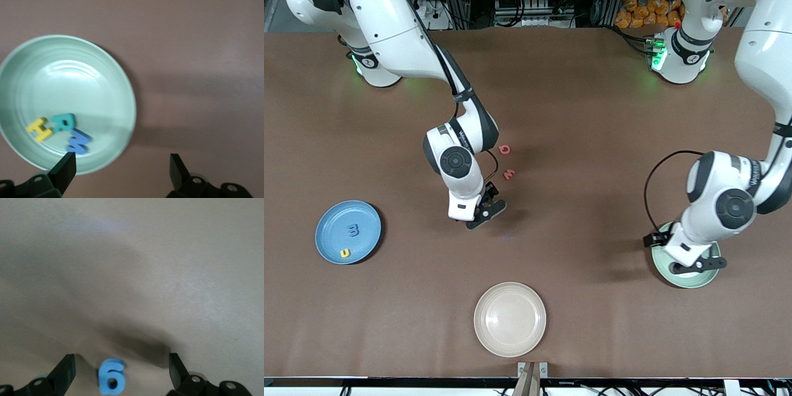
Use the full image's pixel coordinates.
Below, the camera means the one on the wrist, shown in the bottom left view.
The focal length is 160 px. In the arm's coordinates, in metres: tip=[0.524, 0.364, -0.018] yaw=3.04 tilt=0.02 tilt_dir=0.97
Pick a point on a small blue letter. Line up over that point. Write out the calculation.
Small blue letter: at (111, 376)
Going straight down, the gripper lands at: (122, 355)
Error right in the image ~ -0.008 m
Error up in the image ~ -0.009 m
Image right, in the arm's axes = (cos(yaw), sin(yaw)) = (cos(3.04), sin(3.04)) = (-0.995, 0.101)
Image up, in the arm's axes = (-sin(yaw), cos(yaw)) = (-0.101, -0.995)
Move = error right * image right + error up * image up = -0.008 * (-0.995, 0.101) + (-0.009) * (-0.101, -0.995) = (0.009, 0.008) m
New position = tip + move = (0.524, 0.364) + (0.009, 0.008) = (0.533, 0.372) m
Distance to move = sqrt(0.009**2 + 0.008**2) = 0.012 m
Lined up before moving (within 0.02 m)? 0.012 < 0.02, so yes
